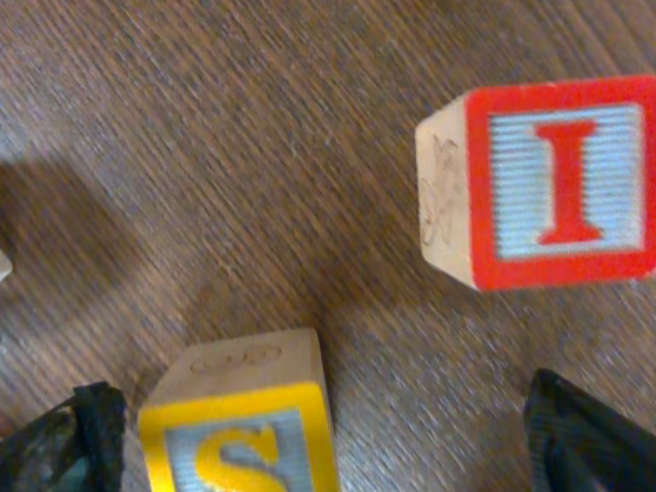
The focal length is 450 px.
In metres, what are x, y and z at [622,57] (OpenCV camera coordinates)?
(0.065, -0.042, 0.100)

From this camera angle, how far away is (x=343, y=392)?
4.14 inches

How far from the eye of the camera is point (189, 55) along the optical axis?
96 millimetres

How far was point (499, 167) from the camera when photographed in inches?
2.72

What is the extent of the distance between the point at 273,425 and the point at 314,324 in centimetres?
3.2

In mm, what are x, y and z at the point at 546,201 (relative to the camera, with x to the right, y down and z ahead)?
(33, -7, 70)

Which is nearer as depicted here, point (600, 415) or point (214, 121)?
point (600, 415)

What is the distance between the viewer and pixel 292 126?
0.324 ft

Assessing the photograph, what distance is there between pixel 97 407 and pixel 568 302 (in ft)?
0.341

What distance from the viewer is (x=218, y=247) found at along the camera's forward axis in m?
0.100

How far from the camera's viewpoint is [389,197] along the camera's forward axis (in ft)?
0.331

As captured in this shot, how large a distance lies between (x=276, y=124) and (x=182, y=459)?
0.069 meters

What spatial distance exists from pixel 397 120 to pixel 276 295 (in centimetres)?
4.8

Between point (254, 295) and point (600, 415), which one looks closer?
point (600, 415)

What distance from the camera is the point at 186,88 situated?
9.7cm

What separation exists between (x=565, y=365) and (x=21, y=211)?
13.1 cm

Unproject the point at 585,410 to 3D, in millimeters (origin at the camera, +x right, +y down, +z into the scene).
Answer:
(44, 28, 77)

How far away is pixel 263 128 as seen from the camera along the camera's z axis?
0.323ft

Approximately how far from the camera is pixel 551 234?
0.231 feet

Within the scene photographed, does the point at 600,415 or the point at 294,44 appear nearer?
the point at 600,415

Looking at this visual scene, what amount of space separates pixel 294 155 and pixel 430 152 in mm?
30
